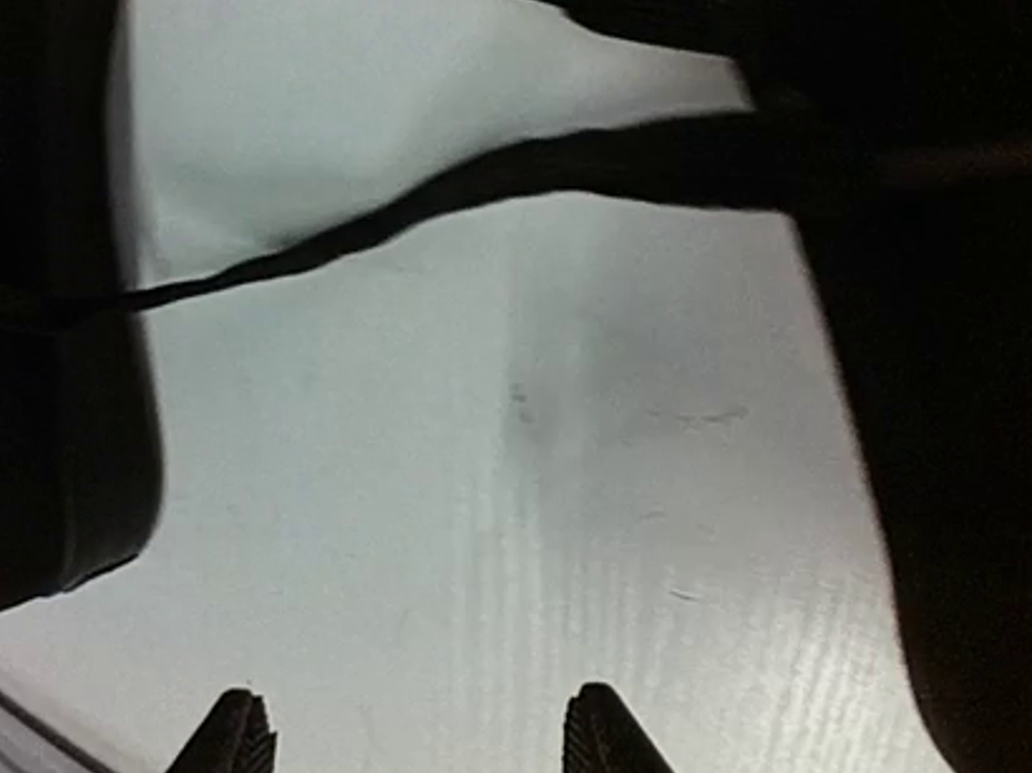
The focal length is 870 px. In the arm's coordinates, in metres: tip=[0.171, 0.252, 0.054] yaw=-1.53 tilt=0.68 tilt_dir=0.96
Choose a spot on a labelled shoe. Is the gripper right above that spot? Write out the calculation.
Labelled shoe: pixel (3, 444)
Spot straight below the gripper: (616, 555)
Error right in the picture ≈ -0.120 m
Error up in the picture ≈ 0.012 m
Picture right, in the arm's axes = (cos(yaw), sin(yaw)) = (cos(-1.53), sin(-1.53)) = (0.041, -0.999)
Picture up, in the arm's axes = (-sin(yaw), cos(yaw)) = (0.999, 0.041)
Move = error right · picture right + error up · picture up = -0.120 · (0.041, -0.999) + 0.012 · (0.999, 0.041) = (0.007, 0.120) m
Target = tip + move = (0.171, 0.252) + (0.007, 0.120) = (0.178, 0.372) m
Distance to move = √(0.007² + 0.120²) = 0.120 m
Lined up (within 0.02 m)? 0.120 ≥ 0.02, so no
